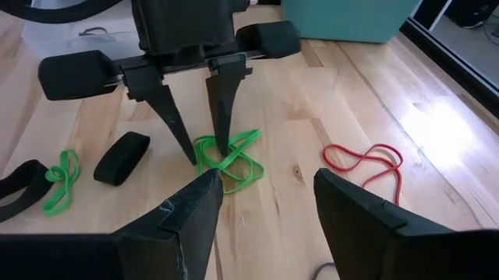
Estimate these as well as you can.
Q1. Teleop check — nudging the hand 70 cm forward, would it still be short of the teal basket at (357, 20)? Yes or no?
A1. no

Q2. Relative to the hand, does the teal basket fall on the left or right?
A2. I'd say right.

